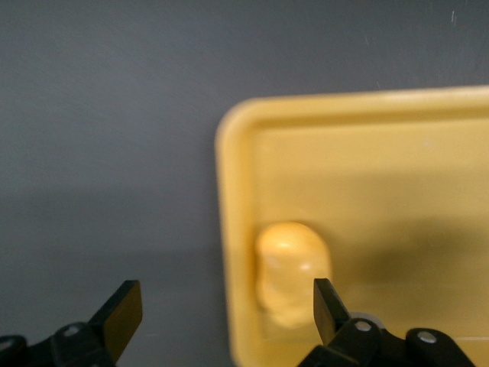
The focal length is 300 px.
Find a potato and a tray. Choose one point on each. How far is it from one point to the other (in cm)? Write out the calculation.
Potato: pixel (290, 271), depth: about 23.7 cm
Tray: pixel (229, 153), depth: about 24.6 cm
Difference in the image plane: about 10.8 cm
Depth difference = 24.6 - 23.7 = 0.9 cm
Straight-line distance = sqrt(difference in the image plane^2 + depth difference^2) = sqrt(10.8^2 + 0.9^2) = 10.8 cm
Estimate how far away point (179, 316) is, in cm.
30.3
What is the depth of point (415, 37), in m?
0.24
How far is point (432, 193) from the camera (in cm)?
26.2
